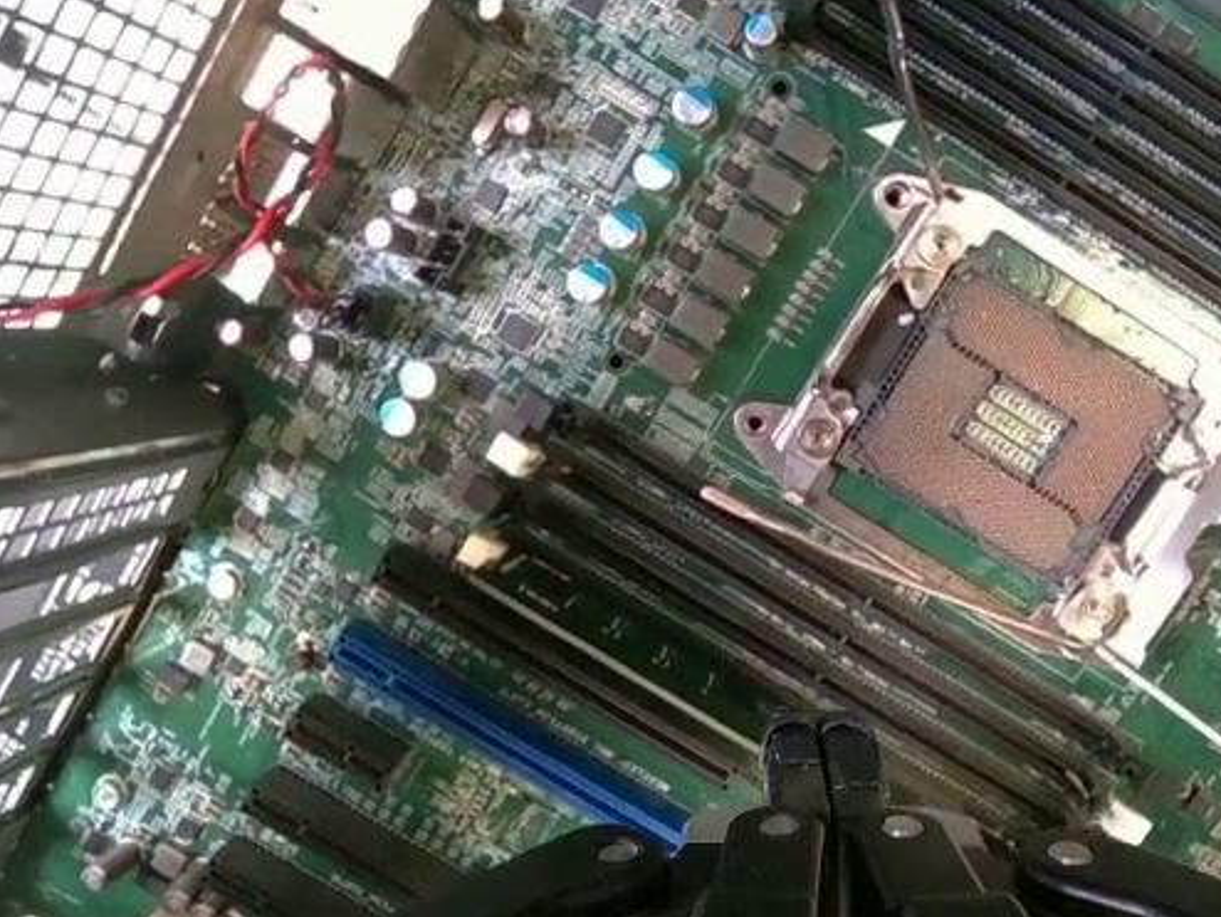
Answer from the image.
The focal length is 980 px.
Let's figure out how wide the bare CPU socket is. 5.9 cm
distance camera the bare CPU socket 20.7 cm
